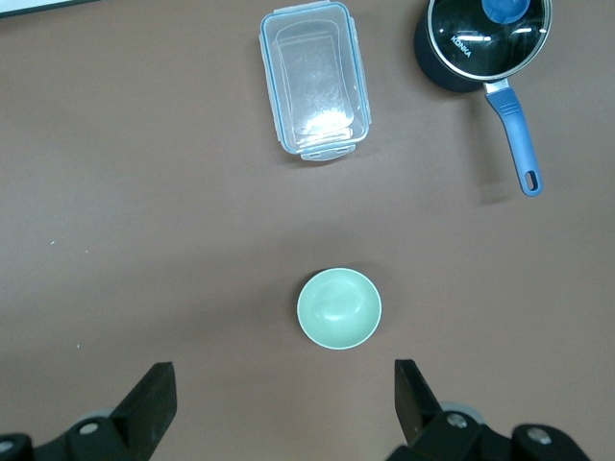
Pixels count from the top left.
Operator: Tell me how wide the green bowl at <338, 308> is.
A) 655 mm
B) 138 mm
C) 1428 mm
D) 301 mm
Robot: B
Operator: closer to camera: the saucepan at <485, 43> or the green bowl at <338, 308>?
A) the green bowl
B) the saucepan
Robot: B
